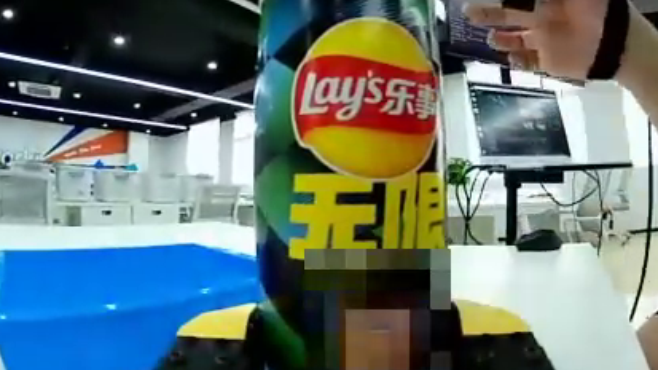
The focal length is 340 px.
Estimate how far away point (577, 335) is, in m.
0.201
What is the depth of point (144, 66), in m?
4.259
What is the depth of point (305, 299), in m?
0.084
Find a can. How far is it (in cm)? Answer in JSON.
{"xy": [348, 101], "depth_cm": 9.1}
